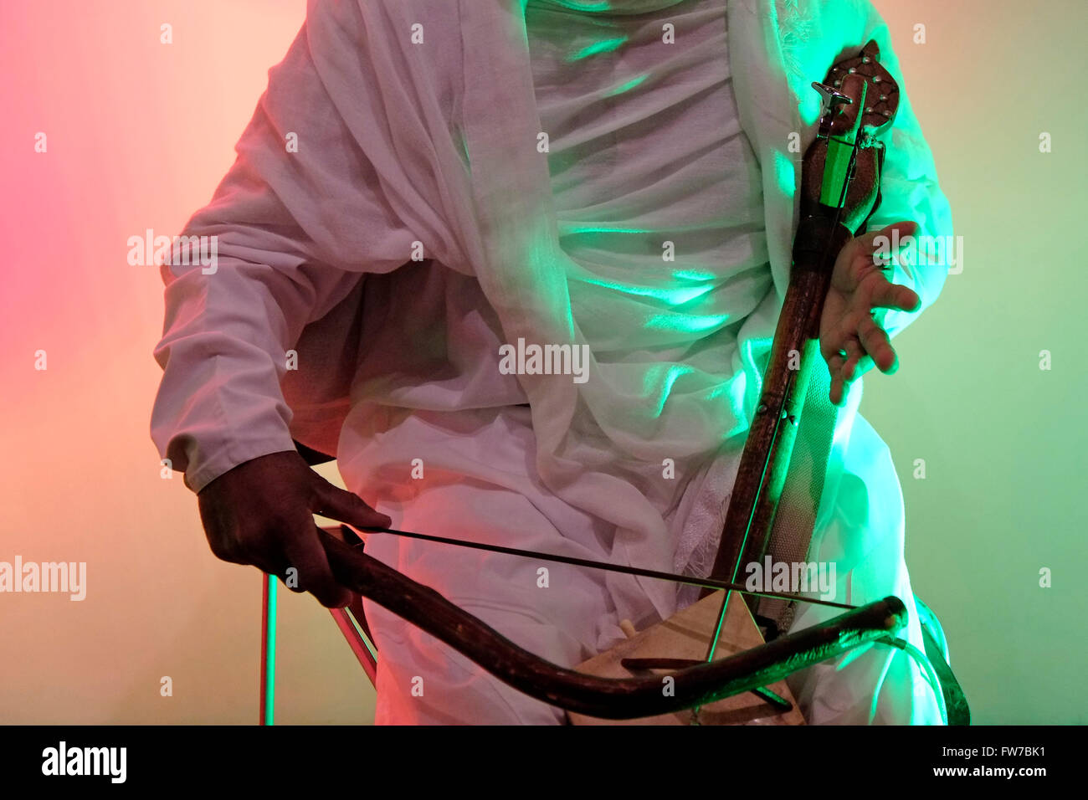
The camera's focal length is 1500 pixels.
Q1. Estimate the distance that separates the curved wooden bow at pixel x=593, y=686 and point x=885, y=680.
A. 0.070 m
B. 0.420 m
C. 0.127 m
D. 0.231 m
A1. B

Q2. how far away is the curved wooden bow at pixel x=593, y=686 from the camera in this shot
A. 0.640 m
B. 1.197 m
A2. B

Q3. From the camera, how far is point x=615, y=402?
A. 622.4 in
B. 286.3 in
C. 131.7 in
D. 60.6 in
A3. D

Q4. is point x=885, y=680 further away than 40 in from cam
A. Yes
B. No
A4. A

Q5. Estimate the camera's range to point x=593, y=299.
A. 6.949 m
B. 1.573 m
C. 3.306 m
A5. B

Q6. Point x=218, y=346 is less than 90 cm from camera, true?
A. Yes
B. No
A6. B

